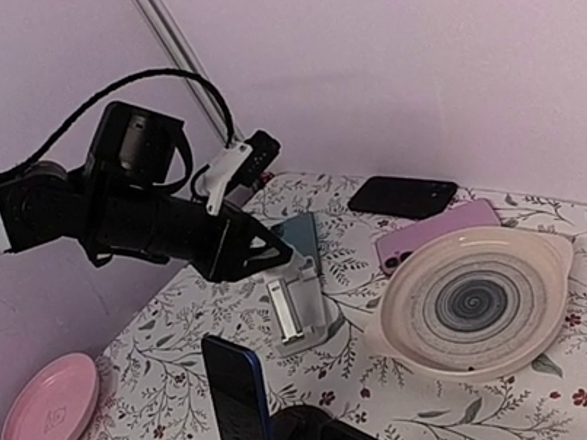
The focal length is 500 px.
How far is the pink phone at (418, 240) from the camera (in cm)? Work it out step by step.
Actual size ≈ 14.7 cm
Opposite edges: (378, 259), (491, 207)
Size in pixels = √((491 − 378)² + (259 − 207)²) = 124 px
Depth = focal length × actual size / size in pixels = 500 × 14.7 / 124 = 59.3 cm
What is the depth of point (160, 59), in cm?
74.2
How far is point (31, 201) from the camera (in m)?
0.350
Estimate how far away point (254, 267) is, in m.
0.488
